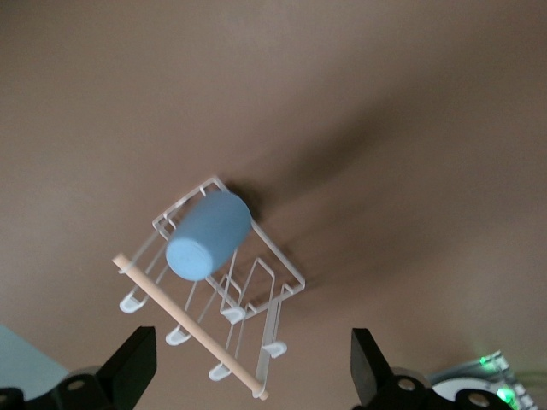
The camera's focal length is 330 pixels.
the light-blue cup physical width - 67mm.
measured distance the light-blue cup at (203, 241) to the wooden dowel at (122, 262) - 85mm.
